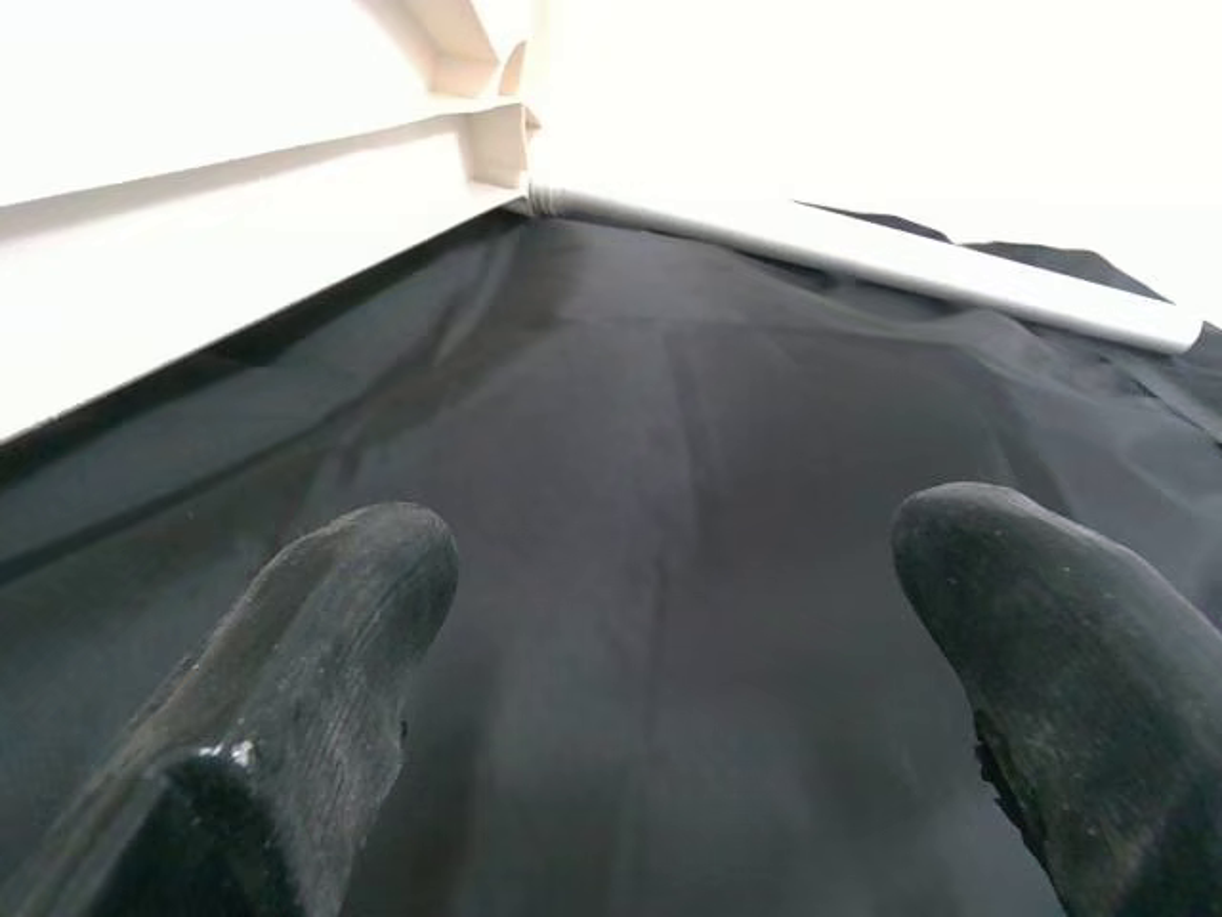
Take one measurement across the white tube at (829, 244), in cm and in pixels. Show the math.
Actual size ≈ 38.0 cm
Opposite edges: (555, 183), (1200, 327)
Size in the image = √((1200 - 555)² + (327 - 183)²) = 661 px
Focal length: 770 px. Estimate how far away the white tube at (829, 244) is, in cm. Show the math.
Distance from the camera = focal length × actual size / size in the image = 770 × 38.0 / 661 = 44.3 cm
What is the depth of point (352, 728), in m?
0.071
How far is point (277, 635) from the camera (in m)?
0.067
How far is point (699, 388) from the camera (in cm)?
29.1
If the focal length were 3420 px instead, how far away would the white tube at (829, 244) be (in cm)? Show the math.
Distance from the camera = focal length × actual size / size in the image = 3420 × 38.0 / 661 = 196.6 cm
